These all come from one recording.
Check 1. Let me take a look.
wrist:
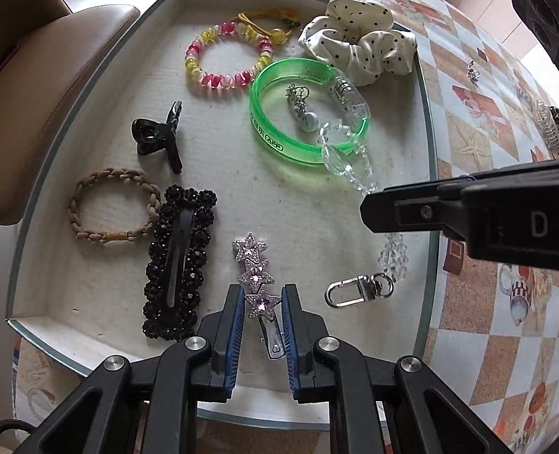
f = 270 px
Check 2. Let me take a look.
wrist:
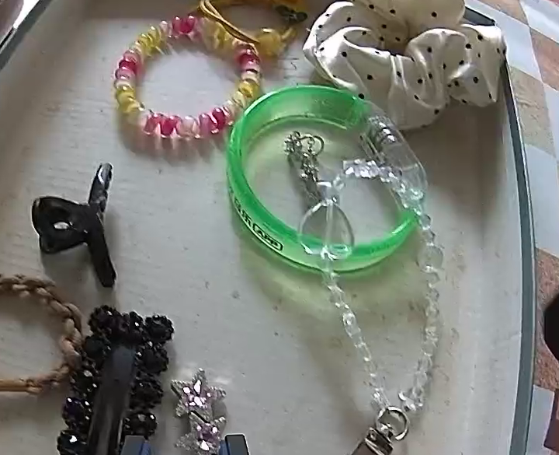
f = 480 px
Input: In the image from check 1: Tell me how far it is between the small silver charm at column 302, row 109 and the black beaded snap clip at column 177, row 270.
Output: 11.9 cm.
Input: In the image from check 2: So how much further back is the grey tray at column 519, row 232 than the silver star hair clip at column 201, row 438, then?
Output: 3.1 cm.
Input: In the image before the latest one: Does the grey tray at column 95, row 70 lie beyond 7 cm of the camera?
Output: Yes.
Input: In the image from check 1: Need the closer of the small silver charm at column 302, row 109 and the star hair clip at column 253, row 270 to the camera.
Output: The star hair clip.
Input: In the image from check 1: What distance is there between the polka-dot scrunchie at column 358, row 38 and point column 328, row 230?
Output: 16.0 cm.
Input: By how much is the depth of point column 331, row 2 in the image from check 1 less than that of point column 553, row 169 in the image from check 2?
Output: 7.9 cm.
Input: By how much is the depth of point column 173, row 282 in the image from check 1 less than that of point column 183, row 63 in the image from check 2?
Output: 8.7 cm.
